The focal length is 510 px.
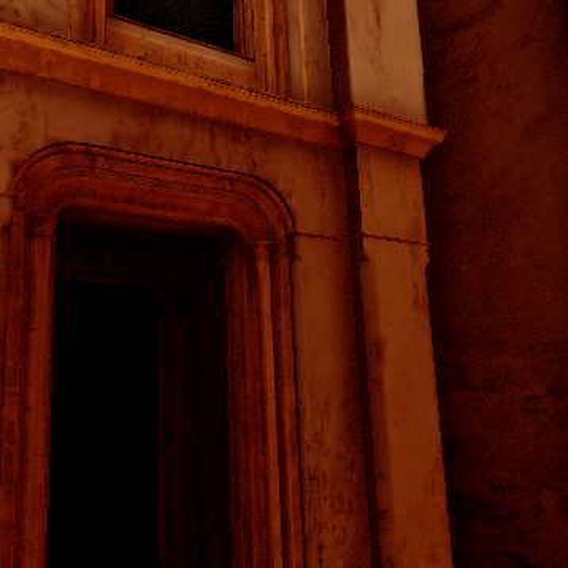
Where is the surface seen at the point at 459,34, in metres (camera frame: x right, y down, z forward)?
(1.77, -2.53, 5.41)

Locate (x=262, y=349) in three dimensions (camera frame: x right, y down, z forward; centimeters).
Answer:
(-16, 47, 353)

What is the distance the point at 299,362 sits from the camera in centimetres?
352

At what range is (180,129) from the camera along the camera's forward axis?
10.9 feet

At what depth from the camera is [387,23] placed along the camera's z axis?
4304mm

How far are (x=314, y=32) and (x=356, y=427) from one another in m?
3.07

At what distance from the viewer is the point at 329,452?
3.45 m

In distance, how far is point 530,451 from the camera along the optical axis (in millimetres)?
4479

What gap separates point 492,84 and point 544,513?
12.9 ft

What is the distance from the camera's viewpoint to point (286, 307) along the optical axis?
3.62m

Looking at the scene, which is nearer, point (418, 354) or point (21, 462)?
point (21, 462)

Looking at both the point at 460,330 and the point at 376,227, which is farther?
the point at 460,330

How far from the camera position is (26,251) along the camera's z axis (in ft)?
9.14

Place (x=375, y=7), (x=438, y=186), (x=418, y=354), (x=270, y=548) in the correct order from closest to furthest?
(x=270, y=548)
(x=418, y=354)
(x=375, y=7)
(x=438, y=186)

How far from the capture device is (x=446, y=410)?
490cm

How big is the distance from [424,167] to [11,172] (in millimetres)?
4006

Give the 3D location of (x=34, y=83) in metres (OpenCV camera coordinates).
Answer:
(-1.44, -1.14, 2.88)

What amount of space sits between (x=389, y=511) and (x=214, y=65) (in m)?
3.45

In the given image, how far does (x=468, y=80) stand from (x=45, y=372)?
477cm

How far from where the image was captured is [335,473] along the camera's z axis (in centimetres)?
345

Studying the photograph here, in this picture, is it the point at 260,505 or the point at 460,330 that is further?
the point at 460,330

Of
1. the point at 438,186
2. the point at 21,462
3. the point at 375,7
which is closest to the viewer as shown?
the point at 21,462

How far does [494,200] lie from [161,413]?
158 inches
